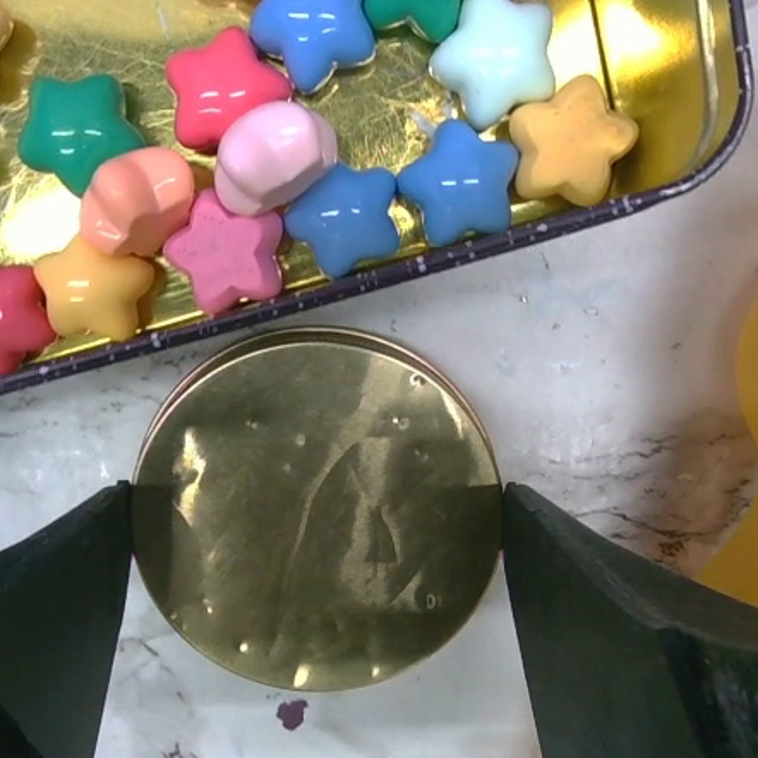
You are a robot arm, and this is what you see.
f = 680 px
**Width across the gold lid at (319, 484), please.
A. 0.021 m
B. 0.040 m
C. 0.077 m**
C.

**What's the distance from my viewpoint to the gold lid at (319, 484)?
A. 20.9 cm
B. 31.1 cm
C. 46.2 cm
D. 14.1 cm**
D.

